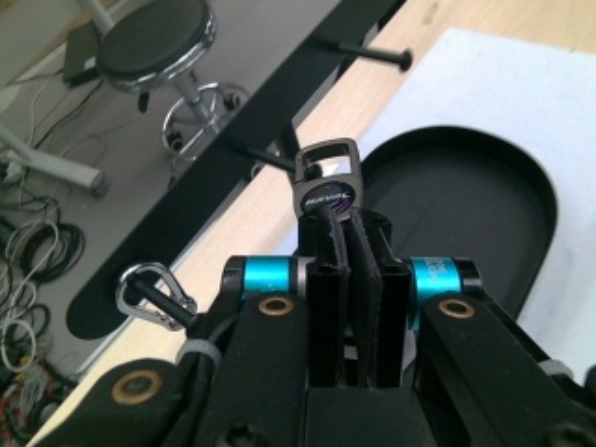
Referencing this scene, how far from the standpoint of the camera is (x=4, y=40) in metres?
1.42

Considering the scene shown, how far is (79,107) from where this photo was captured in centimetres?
176.1

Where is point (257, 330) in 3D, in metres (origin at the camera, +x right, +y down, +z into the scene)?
(-0.007, 0.017, 0.066)

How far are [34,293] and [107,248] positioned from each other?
0.838 ft

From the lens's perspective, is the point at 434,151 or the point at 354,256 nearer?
the point at 354,256

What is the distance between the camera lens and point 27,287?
4.146 feet

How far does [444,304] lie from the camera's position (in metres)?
0.07

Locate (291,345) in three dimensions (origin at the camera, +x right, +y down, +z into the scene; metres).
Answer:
(-0.001, 0.019, 0.063)

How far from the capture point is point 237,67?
63.04 inches

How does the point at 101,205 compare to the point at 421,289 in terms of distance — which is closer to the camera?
the point at 421,289

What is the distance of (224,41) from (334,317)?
186.0 centimetres

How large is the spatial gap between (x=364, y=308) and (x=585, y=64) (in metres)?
0.43

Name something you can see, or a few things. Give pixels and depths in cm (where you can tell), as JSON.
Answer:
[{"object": "dark keychain clip", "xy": [328, 176]}, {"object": "oval black tray", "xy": [503, 200], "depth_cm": 32.3}, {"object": "black rack", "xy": [215, 176], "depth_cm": 16.2}]

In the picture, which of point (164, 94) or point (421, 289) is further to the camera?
point (164, 94)

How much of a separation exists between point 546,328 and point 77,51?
227.6cm

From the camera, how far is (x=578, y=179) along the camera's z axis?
321mm

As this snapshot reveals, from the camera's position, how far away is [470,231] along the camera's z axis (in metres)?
0.32

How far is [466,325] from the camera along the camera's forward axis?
0.07 meters
